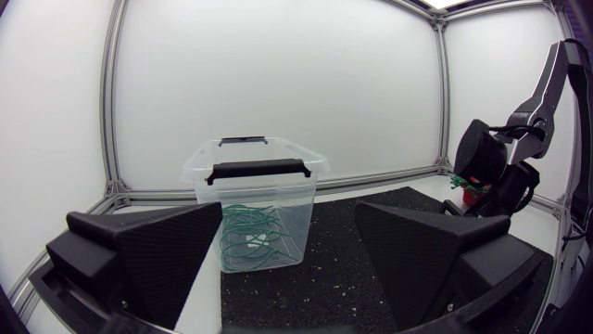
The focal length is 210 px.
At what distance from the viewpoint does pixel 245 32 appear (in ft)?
1.82

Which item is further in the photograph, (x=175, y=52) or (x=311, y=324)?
(x=175, y=52)

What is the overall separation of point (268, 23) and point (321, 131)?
388 mm

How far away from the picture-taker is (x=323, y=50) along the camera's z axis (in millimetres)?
627

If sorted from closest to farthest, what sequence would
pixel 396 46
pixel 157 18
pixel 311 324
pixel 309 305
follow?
1. pixel 311 324
2. pixel 309 305
3. pixel 157 18
4. pixel 396 46

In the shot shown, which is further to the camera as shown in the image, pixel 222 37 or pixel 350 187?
pixel 350 187

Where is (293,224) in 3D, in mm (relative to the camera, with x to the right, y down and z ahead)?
(8, 105, 287)

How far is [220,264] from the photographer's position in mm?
273

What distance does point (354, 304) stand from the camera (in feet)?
0.70

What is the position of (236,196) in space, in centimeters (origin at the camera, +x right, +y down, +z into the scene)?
(-6.2, 5.5, 24.8)

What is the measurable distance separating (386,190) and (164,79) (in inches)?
31.80

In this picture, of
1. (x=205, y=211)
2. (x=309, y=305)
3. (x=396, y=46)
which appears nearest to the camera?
(x=205, y=211)

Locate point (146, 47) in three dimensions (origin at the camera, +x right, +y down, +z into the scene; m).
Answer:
(-0.435, -0.319, 0.484)

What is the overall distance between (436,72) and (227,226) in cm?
106.4

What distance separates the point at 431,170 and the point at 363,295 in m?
0.80

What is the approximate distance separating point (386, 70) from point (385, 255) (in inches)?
31.27

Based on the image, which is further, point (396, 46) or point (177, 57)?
point (396, 46)

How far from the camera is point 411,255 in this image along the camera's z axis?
2.18 inches

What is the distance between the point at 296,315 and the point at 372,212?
21.4 cm

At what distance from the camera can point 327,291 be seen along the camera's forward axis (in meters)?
0.24

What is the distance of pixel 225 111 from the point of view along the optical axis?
1.920 ft

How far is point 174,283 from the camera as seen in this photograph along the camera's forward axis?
60mm

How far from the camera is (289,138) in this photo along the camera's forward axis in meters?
0.65
